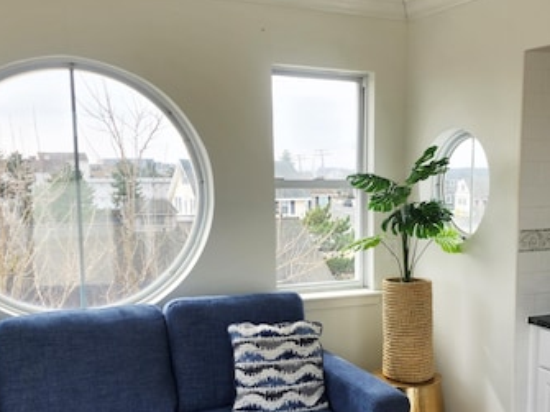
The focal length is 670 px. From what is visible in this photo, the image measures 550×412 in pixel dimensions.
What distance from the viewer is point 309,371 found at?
300cm

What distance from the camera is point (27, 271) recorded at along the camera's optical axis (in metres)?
3.26

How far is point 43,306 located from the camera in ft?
10.8

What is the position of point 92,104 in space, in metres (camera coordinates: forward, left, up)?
(3.35, 0.85, 0.48)

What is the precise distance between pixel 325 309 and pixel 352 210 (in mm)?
611

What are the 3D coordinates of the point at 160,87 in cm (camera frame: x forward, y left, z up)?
(333, 54, 56)

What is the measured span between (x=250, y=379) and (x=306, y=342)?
0.31 m

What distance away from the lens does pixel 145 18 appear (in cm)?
330

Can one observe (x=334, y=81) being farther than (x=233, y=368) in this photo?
Yes

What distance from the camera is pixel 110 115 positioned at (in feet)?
11.1

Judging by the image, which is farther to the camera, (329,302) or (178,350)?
(329,302)

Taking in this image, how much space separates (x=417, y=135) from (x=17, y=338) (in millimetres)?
2253

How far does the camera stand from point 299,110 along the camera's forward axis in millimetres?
3750

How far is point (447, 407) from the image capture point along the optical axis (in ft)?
11.5

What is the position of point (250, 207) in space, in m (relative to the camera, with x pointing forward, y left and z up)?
(3.49, 0.12, -0.01)

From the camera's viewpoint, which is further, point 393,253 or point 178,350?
point 393,253

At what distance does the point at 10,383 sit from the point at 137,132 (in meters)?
1.31

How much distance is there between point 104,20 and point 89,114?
0.44 metres

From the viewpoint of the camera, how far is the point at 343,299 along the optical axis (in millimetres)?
3656

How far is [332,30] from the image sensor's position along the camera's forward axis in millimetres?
3655

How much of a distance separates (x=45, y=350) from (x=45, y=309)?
0.45 metres
